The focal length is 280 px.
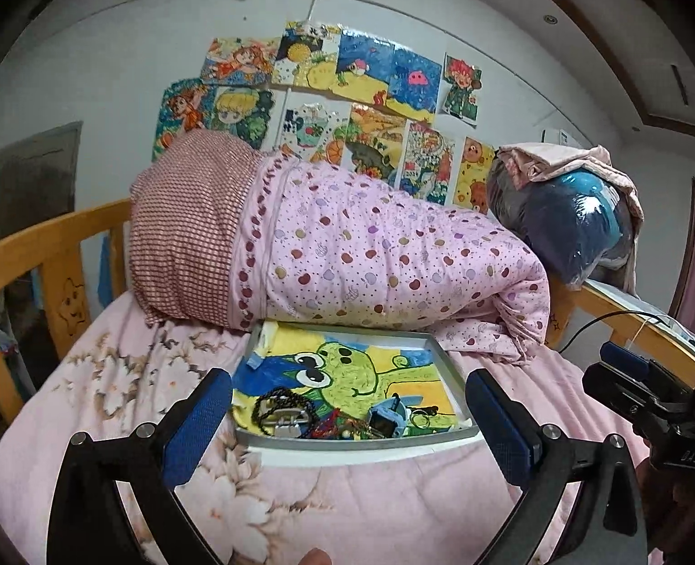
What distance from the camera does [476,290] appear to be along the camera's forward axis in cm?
48.7

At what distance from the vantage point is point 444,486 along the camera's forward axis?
261 millimetres

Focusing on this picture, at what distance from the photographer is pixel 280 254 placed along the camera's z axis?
44.6 cm

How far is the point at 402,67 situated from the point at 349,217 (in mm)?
1007

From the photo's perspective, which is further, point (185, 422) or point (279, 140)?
point (279, 140)

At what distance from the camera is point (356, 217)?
51.2 centimetres

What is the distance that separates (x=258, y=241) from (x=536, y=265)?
55.2 centimetres

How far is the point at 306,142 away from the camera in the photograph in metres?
1.023

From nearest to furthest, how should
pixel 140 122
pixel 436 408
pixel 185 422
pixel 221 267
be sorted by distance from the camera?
1. pixel 185 422
2. pixel 436 408
3. pixel 221 267
4. pixel 140 122

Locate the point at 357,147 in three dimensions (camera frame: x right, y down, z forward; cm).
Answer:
(4.2, -57.4, 107.9)

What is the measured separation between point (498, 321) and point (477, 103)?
119.0 centimetres

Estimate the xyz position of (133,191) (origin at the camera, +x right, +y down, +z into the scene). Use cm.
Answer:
(-53.0, -23.1, 51.2)

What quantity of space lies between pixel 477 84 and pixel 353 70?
2.240 ft

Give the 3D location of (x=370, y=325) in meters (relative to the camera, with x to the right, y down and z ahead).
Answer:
(0.044, 0.083, 0.524)

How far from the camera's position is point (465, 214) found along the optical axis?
2.158 feet

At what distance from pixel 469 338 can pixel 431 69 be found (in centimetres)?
123.0

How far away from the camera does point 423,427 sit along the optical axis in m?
0.357

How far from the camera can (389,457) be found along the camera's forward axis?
30.2cm

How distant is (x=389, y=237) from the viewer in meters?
0.504

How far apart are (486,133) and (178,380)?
5.262 ft

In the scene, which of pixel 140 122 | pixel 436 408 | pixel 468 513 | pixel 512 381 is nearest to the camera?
pixel 468 513

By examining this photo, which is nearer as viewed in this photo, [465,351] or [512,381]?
[512,381]

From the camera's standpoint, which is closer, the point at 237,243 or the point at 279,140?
the point at 237,243
